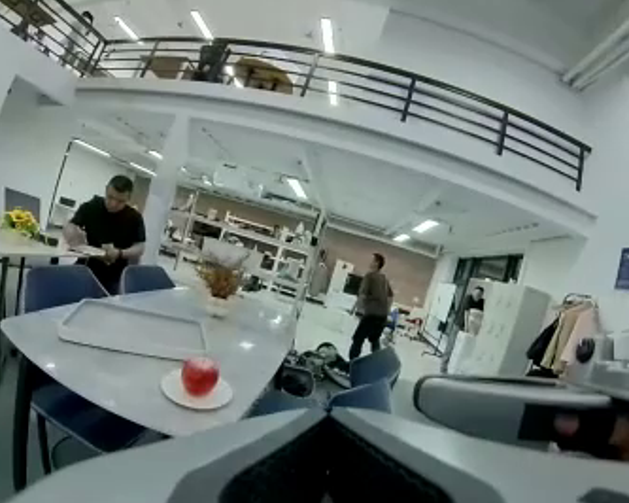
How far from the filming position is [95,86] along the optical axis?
3.407 m

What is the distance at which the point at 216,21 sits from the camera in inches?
190.11

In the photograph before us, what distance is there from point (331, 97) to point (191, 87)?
5.762ft

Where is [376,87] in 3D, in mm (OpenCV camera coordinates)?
(767, -2072, 3320)

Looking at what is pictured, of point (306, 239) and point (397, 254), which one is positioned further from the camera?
point (397, 254)

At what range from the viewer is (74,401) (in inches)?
25.78

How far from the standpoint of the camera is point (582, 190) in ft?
9.631

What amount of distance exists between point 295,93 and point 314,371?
11.369 ft

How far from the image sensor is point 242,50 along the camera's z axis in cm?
367.6

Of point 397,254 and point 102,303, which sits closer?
point 102,303

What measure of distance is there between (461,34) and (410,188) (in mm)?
2425

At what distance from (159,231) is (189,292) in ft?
7.566

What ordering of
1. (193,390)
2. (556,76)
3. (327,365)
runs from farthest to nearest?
(556,76), (327,365), (193,390)

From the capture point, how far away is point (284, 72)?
347.6 centimetres

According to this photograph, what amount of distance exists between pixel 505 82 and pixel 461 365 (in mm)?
4425

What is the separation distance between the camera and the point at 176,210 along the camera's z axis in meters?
3.424

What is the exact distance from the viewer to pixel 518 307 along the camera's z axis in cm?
327.0

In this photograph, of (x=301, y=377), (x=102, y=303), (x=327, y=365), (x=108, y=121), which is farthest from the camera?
(x=108, y=121)

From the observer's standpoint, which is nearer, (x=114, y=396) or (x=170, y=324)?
(x=114, y=396)

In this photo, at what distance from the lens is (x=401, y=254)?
6.064 meters

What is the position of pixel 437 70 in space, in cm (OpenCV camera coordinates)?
(160.5, -243.4, 331.6)

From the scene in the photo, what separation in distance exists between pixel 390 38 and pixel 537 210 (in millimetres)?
2995

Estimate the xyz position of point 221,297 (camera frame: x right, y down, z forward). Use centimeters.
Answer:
(-38.2, 18.8, 113.7)
